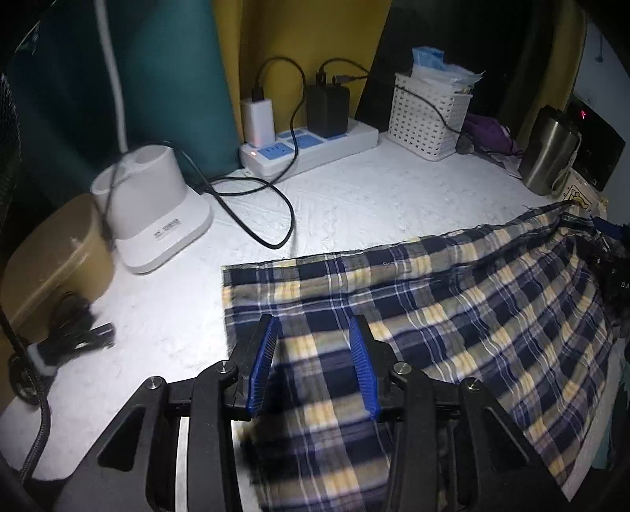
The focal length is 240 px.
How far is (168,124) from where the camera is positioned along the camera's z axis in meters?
0.17

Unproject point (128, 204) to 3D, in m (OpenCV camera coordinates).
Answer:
(-0.166, -0.049, 0.164)

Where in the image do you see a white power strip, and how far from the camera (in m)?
[311, 148], 0.262 m

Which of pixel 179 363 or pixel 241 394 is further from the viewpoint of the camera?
pixel 179 363

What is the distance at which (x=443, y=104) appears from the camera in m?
0.24

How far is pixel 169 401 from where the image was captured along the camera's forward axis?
0.204 feet

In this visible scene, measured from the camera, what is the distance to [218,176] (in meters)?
0.25

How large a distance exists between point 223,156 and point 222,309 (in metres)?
0.17

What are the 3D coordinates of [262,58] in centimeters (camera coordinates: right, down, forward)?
(-6.0, -22.5, 19.7)

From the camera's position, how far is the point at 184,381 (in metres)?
0.07

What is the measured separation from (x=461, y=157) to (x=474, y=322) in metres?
0.32

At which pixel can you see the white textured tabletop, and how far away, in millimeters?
(374, 205), 240 millimeters

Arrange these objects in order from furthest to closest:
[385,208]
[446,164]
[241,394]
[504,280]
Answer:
[446,164] → [385,208] → [504,280] → [241,394]

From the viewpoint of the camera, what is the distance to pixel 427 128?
28.2 cm

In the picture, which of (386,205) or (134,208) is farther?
(386,205)

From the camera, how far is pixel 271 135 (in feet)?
0.84

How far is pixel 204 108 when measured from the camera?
0.559 ft

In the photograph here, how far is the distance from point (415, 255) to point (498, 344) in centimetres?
9.8

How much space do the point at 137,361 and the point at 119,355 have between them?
19 millimetres
